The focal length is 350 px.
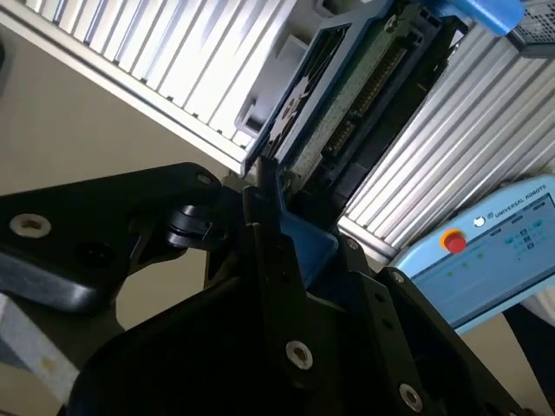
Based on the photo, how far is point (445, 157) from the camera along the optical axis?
1.678ft

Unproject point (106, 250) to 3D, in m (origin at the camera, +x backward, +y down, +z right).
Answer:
(-0.072, 0.009, -0.036)

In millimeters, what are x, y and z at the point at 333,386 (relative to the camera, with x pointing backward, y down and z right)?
(-72, 38, 12)

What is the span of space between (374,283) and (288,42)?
1.290ft

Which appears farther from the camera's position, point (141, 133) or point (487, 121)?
point (141, 133)

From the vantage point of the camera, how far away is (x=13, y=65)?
3.983 feet

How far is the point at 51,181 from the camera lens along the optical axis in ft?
4.675

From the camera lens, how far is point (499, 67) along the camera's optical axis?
456mm

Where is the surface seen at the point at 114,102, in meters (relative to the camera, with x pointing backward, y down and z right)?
(-1.267, -0.385, -0.598)

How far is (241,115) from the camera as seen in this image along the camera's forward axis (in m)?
0.487

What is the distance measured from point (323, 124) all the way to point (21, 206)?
0.367 ft

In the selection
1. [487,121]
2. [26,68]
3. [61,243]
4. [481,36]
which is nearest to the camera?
[61,243]

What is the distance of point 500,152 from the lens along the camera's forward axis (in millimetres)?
507

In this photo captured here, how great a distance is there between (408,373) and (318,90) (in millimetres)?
126

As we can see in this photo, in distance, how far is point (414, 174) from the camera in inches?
20.65

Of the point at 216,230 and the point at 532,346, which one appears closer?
the point at 216,230

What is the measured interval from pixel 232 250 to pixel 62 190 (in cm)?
4.7

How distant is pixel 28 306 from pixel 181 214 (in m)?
0.047

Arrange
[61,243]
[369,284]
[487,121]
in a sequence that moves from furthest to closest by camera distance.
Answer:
[487,121] > [369,284] > [61,243]

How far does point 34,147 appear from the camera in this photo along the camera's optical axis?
1.356 m

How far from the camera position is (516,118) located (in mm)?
486

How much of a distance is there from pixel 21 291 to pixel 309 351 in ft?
0.183

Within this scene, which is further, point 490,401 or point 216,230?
point 216,230
